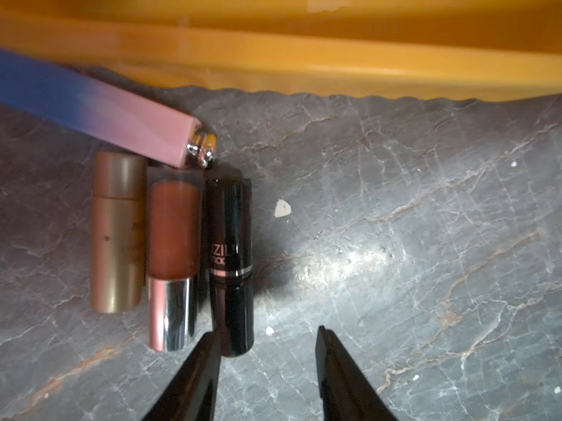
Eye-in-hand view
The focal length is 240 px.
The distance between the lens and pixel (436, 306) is 6 inches.
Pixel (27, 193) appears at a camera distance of 4 inches.
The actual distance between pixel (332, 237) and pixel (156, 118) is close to 4 inches.
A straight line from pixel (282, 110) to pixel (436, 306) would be 5 inches long.
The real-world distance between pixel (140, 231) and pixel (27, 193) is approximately 2 inches.
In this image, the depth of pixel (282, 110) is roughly 4 inches.
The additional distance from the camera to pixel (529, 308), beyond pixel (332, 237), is 1 inch.
